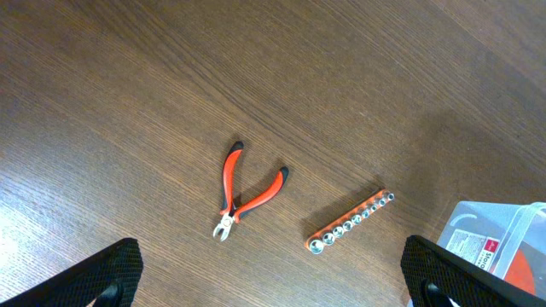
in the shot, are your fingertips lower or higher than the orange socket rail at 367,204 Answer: Lower.
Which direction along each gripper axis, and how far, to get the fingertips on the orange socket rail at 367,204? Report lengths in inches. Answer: right by 4.4, down by 5.1, forward by 8.0
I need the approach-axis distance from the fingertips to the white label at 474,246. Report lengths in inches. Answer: 6.0
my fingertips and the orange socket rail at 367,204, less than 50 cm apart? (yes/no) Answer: Yes.
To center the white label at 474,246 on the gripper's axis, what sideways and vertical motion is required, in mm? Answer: right by 219, down by 150
